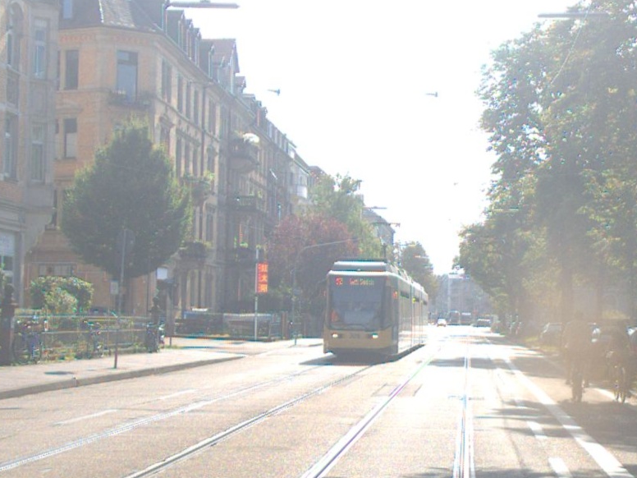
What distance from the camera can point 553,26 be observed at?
3245 cm

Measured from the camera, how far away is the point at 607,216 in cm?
4060

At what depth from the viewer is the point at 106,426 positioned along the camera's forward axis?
60.0 feet

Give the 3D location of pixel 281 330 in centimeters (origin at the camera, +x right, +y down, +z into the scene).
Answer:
(-215, 518, 7880)

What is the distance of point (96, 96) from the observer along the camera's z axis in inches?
2792

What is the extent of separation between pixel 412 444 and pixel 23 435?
4856mm

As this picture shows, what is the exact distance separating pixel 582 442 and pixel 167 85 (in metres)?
60.1

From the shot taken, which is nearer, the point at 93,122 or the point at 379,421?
the point at 379,421

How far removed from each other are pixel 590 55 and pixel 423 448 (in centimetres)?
1534

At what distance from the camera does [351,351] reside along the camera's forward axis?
44.9m

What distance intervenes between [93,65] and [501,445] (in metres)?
57.7

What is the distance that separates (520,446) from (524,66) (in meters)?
45.1

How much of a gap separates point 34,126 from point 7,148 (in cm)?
286

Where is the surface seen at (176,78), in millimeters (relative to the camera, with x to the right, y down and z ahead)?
(-8048, -8674, 76916)

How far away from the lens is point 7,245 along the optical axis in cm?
5034

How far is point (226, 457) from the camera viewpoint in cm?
1435

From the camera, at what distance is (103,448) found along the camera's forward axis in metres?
15.5

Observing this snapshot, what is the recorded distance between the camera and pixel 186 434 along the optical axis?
17150 mm

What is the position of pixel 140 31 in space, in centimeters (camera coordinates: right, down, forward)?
(-935, -1044, 7191)
